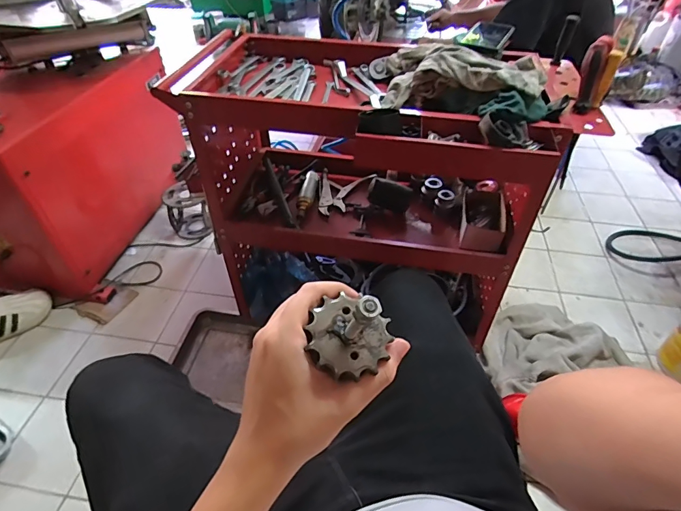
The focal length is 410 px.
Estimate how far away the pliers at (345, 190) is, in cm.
106.5
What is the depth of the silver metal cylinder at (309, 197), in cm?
104.4
